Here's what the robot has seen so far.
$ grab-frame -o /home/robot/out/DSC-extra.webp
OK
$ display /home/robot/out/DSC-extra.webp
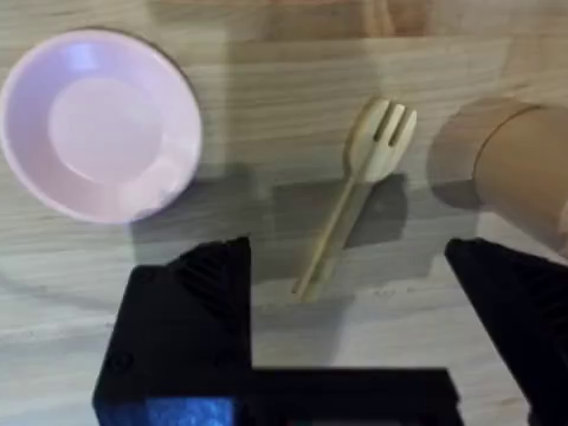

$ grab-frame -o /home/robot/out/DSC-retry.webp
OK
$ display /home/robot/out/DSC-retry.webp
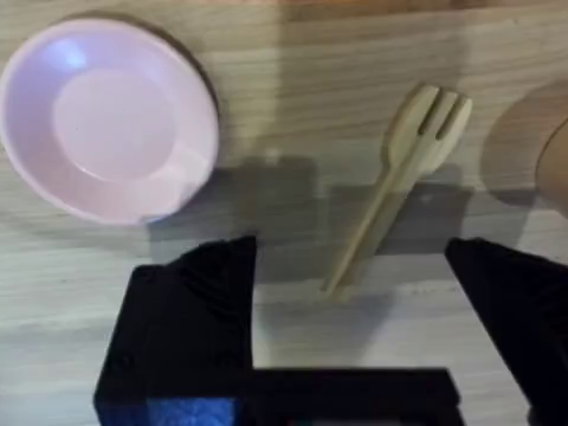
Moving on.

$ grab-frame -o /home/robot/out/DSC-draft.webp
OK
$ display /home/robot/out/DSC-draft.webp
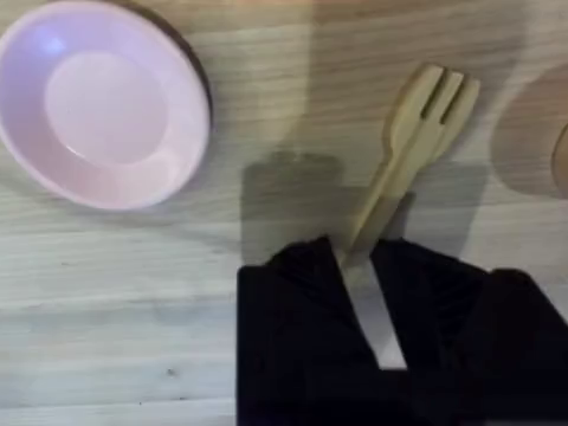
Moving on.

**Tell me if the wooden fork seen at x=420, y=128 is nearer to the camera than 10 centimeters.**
Nope.

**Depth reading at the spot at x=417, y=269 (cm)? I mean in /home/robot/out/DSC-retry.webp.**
Around 22.8 centimeters.

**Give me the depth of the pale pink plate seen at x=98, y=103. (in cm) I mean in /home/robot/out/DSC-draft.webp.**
Estimated at 15.8 centimeters.

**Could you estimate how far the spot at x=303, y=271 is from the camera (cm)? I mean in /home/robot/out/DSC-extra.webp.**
Close to 23.6 centimeters.

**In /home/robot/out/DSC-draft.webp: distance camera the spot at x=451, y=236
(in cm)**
21.1 centimeters.

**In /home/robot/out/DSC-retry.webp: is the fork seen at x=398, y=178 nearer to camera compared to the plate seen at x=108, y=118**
Nope.

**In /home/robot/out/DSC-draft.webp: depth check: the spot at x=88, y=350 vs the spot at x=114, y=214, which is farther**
The farther one is the spot at x=88, y=350.

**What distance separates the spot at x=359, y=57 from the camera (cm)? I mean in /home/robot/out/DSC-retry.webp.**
It's about 16.6 centimeters away.

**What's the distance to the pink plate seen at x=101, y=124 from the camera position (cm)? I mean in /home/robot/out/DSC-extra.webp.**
The depth is 17.6 centimeters.

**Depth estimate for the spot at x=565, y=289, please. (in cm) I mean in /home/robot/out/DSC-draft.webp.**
23.7 centimeters.

